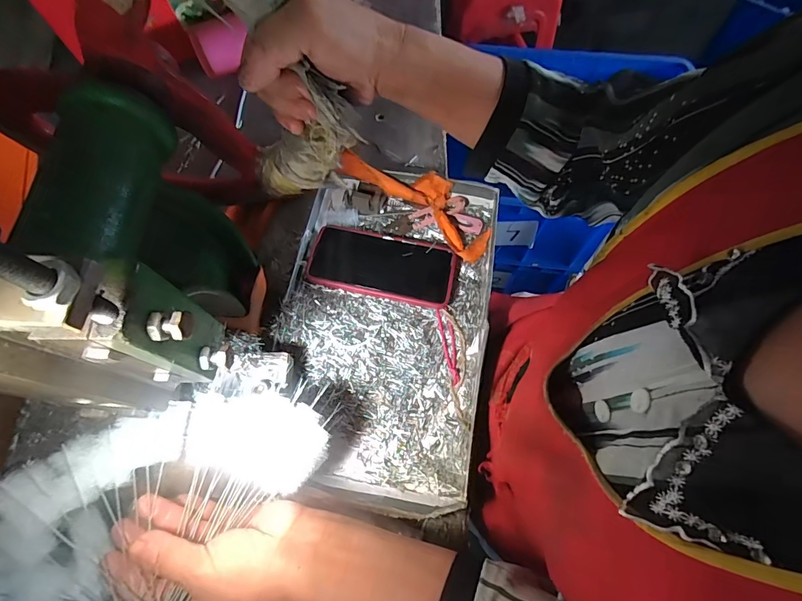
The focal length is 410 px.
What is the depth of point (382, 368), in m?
0.428
